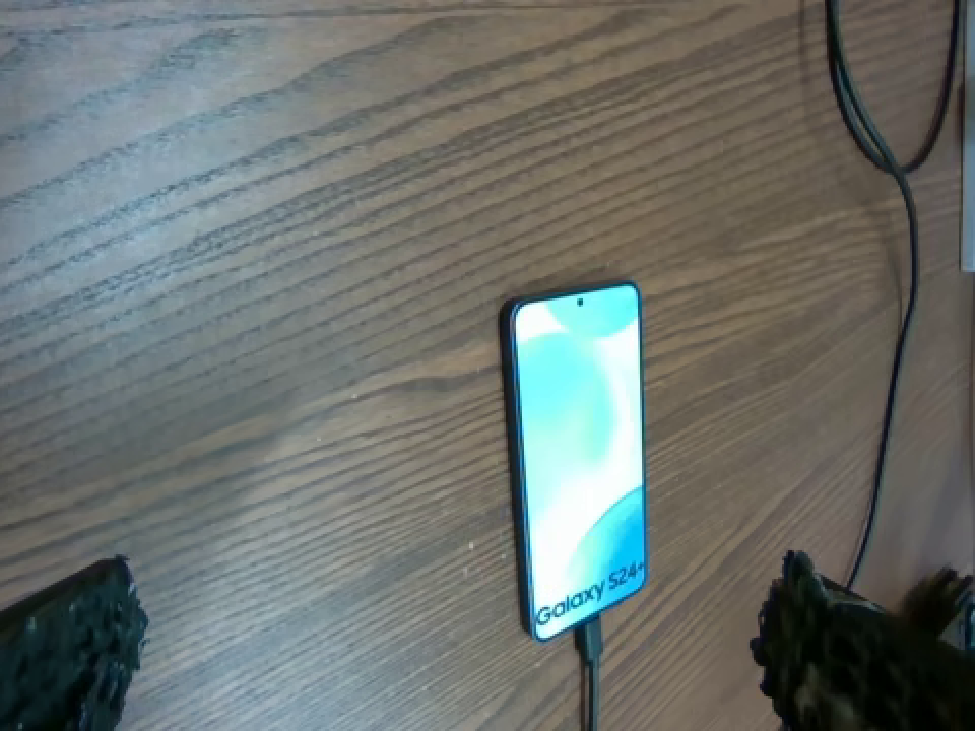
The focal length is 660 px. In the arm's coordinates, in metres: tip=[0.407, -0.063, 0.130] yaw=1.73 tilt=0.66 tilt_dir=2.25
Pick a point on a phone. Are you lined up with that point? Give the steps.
Phone: pixel (573, 331)
Spot straight below the gripper: (214, 418)
Gap right in the image ≈ 0.147 m
Gap up in the image ≈ 0.022 m
Image right, in the arm's axes = (cos(yaw), sin(yaw)) = (cos(1.73), sin(1.73)) = (-0.159, 0.987)
Image up, in the arm's axes = (-sin(yaw), cos(yaw)) = (-0.987, -0.159)
Move = gap right × image right + gap up × image up = 0.147 × (-0.159, 0.987) + 0.022 × (-0.987, -0.159) = (-0.045, 0.142) m
Target = tip + move = (0.407, -0.063) + (-0.045, 0.142) = (0.362, 0.079) m
Distance to move = √((-0.045)² + 0.142²) = 0.149 m
Lined up (within 0.02 m)? 0.149 ≥ 0.02, so no
